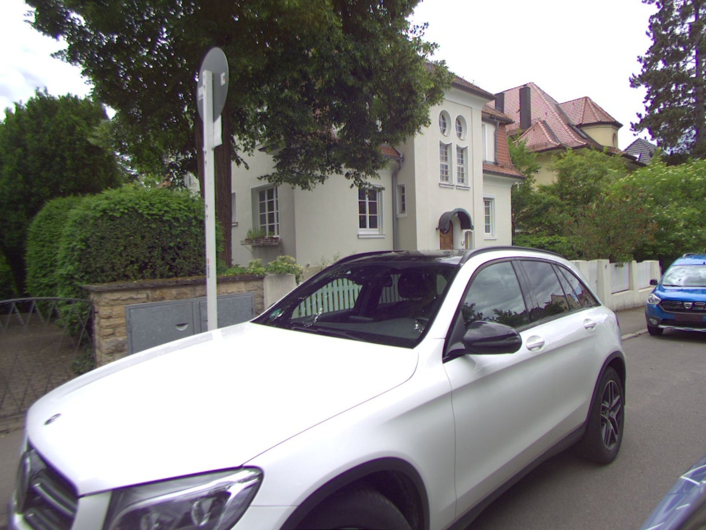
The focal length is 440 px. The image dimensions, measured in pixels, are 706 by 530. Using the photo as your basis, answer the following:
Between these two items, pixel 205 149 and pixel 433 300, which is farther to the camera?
pixel 433 300

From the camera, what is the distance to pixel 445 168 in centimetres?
1683

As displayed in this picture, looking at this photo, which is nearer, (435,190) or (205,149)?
(205,149)

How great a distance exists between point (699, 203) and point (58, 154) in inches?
935

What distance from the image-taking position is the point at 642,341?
29.1 ft

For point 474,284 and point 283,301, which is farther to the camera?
point 283,301

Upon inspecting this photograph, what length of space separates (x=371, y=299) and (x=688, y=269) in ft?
37.9

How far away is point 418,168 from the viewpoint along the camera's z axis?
50.8 feet

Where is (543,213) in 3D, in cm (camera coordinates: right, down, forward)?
(1011, -266, 2343)

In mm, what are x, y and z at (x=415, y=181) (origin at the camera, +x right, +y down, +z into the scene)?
(2198, -2836, 15442)

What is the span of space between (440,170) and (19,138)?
1516cm

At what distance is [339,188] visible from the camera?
47.2 ft

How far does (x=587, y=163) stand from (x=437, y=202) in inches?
436

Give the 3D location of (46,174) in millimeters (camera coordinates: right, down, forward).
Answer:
(-8682, -2448, 12164)

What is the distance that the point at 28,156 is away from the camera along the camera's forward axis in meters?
12.5

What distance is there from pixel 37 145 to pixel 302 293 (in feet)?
42.9

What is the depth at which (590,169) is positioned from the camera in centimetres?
2226

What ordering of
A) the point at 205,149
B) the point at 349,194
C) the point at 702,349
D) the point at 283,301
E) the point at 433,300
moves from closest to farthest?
the point at 283,301
the point at 205,149
the point at 433,300
the point at 702,349
the point at 349,194

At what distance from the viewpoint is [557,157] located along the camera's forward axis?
88.1ft

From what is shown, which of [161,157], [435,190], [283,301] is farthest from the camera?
[435,190]

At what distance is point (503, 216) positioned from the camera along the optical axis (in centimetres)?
2106

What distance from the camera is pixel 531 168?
24.0m

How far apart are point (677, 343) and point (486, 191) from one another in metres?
12.5
